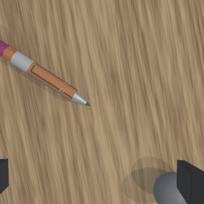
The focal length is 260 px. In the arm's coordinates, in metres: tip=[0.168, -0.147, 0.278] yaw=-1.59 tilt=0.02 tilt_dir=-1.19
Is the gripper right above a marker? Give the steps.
Marker: pixel (38, 72)
Where the gripper would land: (99, 124)
Offset right in the picture ≈ -0.071 m
Offset up in the picture ≈ 0.063 m
Picture right, in the arm's axes = (cos(yaw), sin(yaw)) = (cos(-1.59), sin(-1.59)) = (-0.019, -1.000)
Picture up, in the arm's axes = (-sin(yaw), cos(yaw)) = (1.000, -0.019)
Move = offset right × picture right + offset up × picture up = -0.071 × (-0.019, -1.000) + 0.063 × (1.000, -0.019) = (0.064, 0.070) m
Goal = tip + move = (0.168, -0.147) + (0.064, 0.070) = (0.232, -0.077) m
Length of the move = √(0.064² + 0.070²) = 0.095 m
Lined up (within 0.02 m)? 0.095 ≥ 0.02, so no
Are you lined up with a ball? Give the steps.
Ball: pixel (167, 189)
Where the gripper would land: (99, 124)
Offset right in the picture ≈ 0.077 m
Offset up in the picture ≈ -0.068 m
Picture right, in the arm's axes = (cos(yaw), sin(yaw)) = (cos(-1.59), sin(-1.59)) = (-0.019, -1.000)
Picture up, in the arm's axes = (-sin(yaw), cos(yaw)) = (1.000, -0.019)
Move = offset right × picture right + offset up × picture up = 0.077 × (-0.019, -1.000) + (-0.068) × (1.000, -0.019) = (-0.069, -0.076) m
Goal = tip + move = (0.168, -0.147) + (-0.069, -0.076) = (0.099, -0.223) m
Length of the move = √((-0.069)² + (-0.076)²) = 0.103 m
Lined up (within 0.02 m)? 0.103 ≥ 0.02, so no
